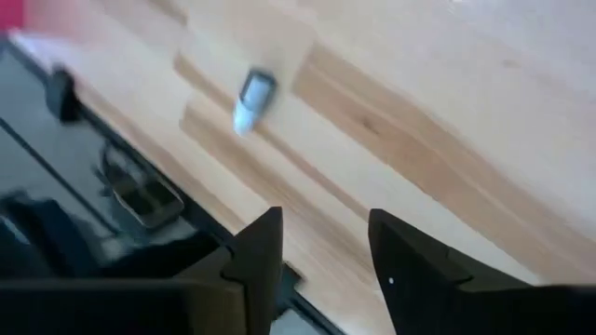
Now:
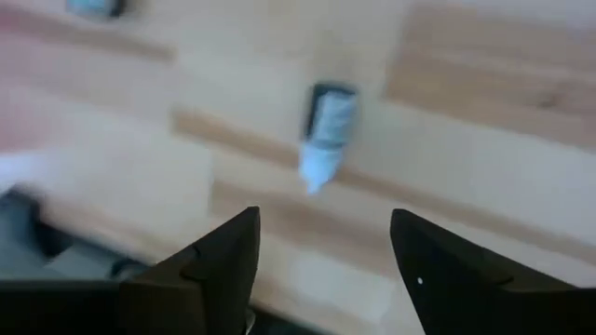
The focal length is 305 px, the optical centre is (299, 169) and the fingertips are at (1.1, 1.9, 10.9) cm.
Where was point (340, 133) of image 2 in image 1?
[257, 102]
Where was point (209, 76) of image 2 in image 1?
[202, 42]
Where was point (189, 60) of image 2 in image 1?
[194, 27]
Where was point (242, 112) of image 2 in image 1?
[213, 70]
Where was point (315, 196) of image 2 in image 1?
[240, 137]
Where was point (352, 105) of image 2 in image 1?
[266, 88]
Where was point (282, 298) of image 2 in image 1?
[204, 194]
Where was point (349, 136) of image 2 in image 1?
[263, 106]
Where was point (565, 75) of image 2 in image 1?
[377, 112]
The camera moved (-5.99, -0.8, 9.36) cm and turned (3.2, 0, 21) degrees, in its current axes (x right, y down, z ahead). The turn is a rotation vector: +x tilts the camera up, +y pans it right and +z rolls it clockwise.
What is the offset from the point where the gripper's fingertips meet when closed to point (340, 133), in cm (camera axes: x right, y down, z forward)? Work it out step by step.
In image 1: (257, 102)
Lens distortion: small
Without the rotation = (257, 102) rotated by (-3.2, 0, -21) degrees = (239, 139)
Shift in x = 239 − 340 = -101 px
Pixels from centre = 239 − 299 = -60 px
Depth = (focal length × move right − pixels from centre × move ahead) ÷ shift = (305 × (-5.99) − (-60) × 9.36) ÷ (-101) = (-1826.95 − (-561.6)) ÷ (-101) = -1265.35 ÷ (-101) = 12.5 cm
Right of the camera = (x − centre x) × depth ÷ focal length = (340 − 299) × 12.5 ÷ 305 = 1.7 cm
Down from the camera = (y − centre y) × depth ÷ focal length = (133 − 169) × 12.5 ÷ 305 = -1.5 cm
From the fingertips = (right, down, depth) − fingertips = (1.7, -1.5, 12.5) − (1.1, 1.9, 10.9) = (0.6, -3.4, 1.6) cm
Between the fingers? no
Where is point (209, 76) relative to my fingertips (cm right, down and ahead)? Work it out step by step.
In image 1: (202, 42)
Lens distortion: small
Without the rotation = (202, 42) rotated by (-3.2, 0, -21) degrees = (168, 103)
Shift in x = 168 − 209 = -41 px
Pixels from centre = 168 − 299 = -131 px
Depth = (focal length × move right − pixels from centre × move ahead) ÷ shift = (305 × (-5.99) − (-131) × 9.36) ÷ (-41) = (-1826.95 − (-1226.16)) ÷ (-41) = -600.79 ÷ (-41) = 14.7 cm
Right of the camera = (x − centre x) × depth ÷ focal length = (209 − 299) × 14.7 ÷ 305 = -4.3 cm
Down from the camera = (y − centre y) × depth ÷ focal length = (76 − 169) × 14.7 ÷ 305 = -4.5 cm
From the fingertips = (right, down, depth) − fingertips = (-4.3, -4.5, 14.7) − (1.1, 1.9, 10.9) = (-5.4, -6.4, 3.8) cm
Between the fingers? no
